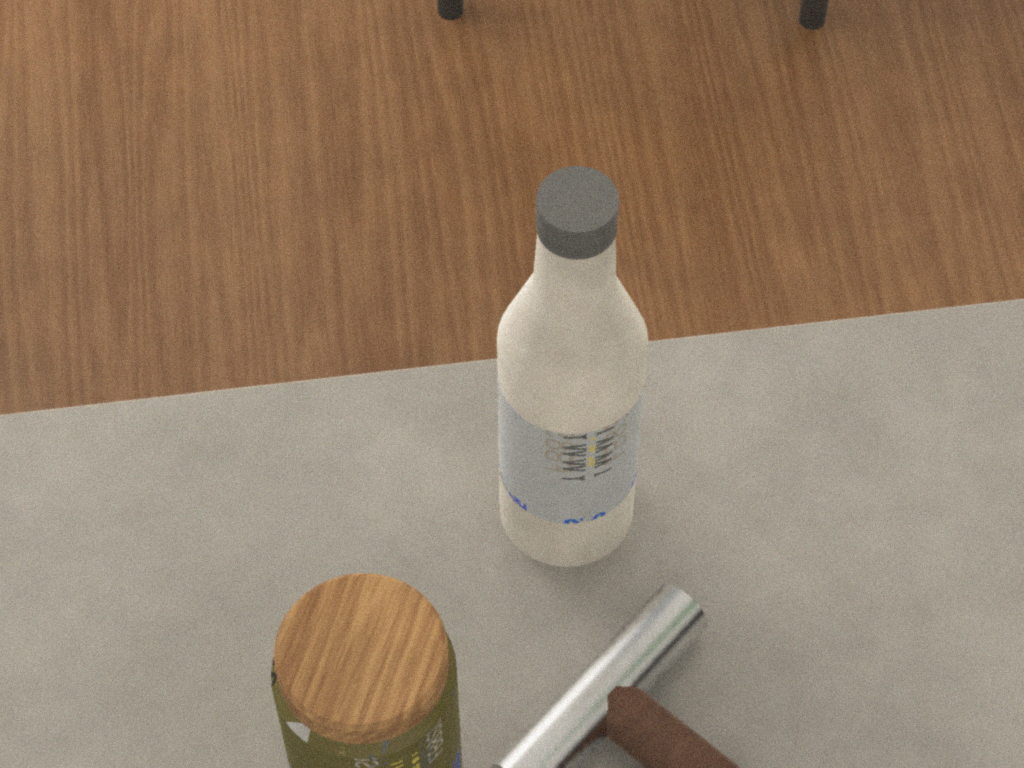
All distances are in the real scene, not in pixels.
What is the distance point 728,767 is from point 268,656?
0.205 m

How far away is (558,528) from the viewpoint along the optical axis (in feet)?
3.164

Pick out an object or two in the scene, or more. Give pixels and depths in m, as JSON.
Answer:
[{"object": "jar", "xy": [366, 678], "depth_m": 0.807}]

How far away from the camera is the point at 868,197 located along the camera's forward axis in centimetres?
223.8

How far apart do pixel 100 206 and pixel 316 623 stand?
148.0 centimetres

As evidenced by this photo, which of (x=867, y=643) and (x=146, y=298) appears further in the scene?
(x=146, y=298)

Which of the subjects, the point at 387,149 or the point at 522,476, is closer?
the point at 522,476

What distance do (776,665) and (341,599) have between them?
0.761 feet

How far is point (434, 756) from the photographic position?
33.07 inches

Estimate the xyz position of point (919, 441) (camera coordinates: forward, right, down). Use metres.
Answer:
(1.027, 0.186, 0.026)

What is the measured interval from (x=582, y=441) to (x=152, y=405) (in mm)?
238

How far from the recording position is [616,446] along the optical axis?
917mm

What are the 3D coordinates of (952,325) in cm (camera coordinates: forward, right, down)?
(106.1, 20.8, -2.8)

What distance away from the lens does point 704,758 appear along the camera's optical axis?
0.918 m

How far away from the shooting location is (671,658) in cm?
95.1

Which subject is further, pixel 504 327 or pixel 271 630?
pixel 271 630

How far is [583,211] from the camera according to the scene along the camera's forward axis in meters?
0.811

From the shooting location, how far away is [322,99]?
2.306 m
